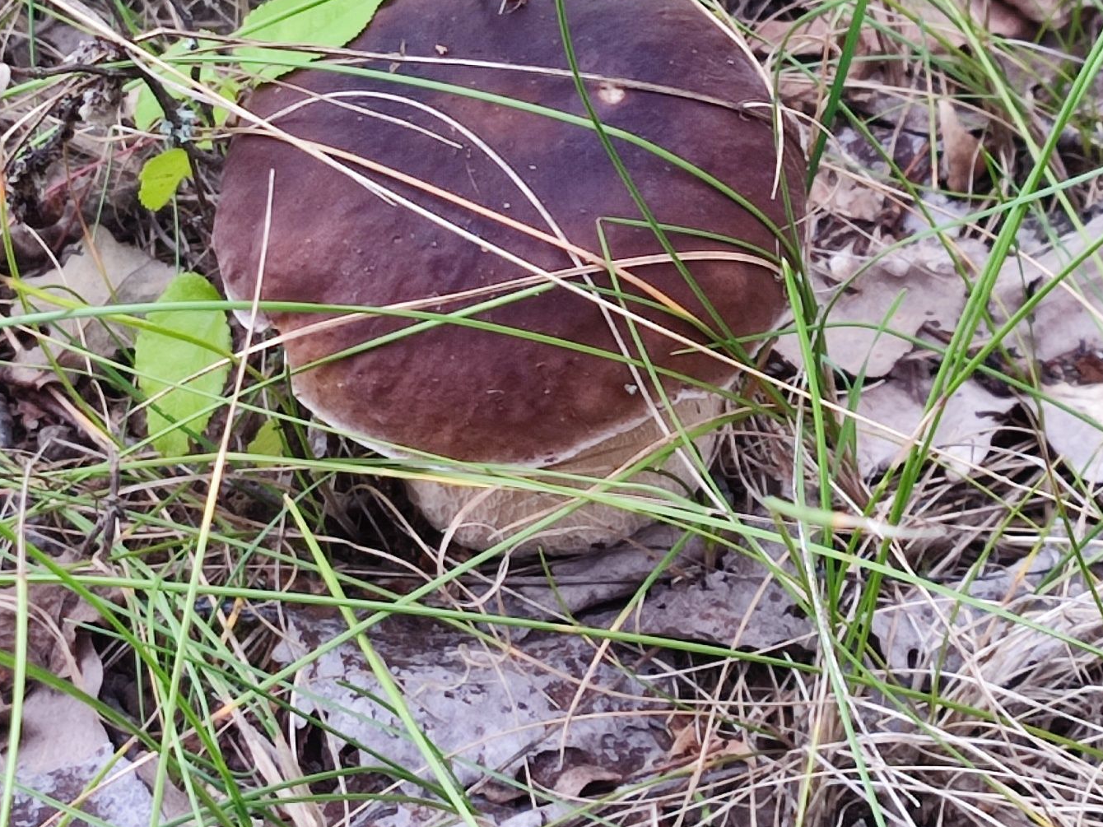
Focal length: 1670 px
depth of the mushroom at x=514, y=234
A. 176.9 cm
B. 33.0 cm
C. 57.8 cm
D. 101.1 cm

B

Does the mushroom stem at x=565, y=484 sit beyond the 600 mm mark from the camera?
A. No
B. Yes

A

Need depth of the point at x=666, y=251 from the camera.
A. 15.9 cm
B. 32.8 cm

B

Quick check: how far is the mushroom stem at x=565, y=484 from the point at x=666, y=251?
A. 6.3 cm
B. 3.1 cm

A

